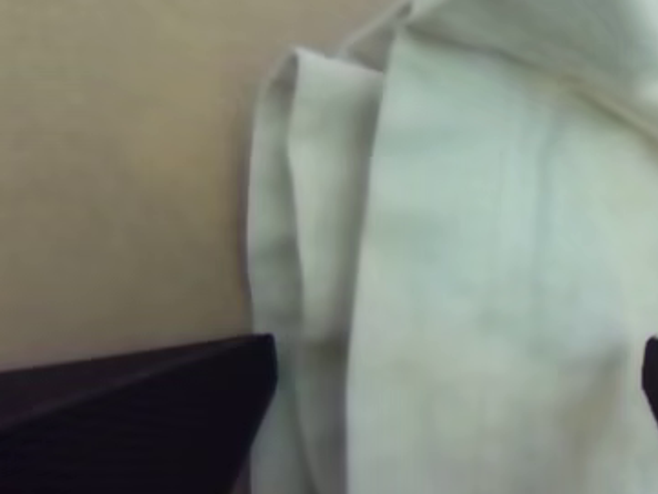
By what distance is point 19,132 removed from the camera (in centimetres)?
11.2

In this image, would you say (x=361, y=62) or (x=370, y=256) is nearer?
(x=370, y=256)

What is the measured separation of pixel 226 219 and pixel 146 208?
0.053 feet

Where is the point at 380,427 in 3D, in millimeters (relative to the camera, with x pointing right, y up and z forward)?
(8, -31, 105)

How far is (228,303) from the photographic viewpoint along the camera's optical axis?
12.0 cm

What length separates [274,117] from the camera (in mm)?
122

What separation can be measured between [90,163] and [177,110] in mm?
22

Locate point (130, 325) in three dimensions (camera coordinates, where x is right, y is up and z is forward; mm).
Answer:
(-37, -15, 113)

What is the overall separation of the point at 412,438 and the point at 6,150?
9.3 centimetres

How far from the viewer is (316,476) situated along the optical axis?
4.23 inches

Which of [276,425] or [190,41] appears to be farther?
[190,41]

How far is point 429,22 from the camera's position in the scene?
121 millimetres

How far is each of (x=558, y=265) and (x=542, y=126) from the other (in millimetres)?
30

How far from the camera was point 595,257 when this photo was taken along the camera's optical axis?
0.122 meters

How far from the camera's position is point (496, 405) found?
0.364 feet

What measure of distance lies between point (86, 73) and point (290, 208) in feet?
0.169

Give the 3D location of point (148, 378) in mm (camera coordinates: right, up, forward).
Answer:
(-22, -16, 74)

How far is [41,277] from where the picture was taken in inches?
4.26

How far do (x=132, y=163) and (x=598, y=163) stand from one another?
0.323 feet

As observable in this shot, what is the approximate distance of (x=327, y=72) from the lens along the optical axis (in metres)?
0.117
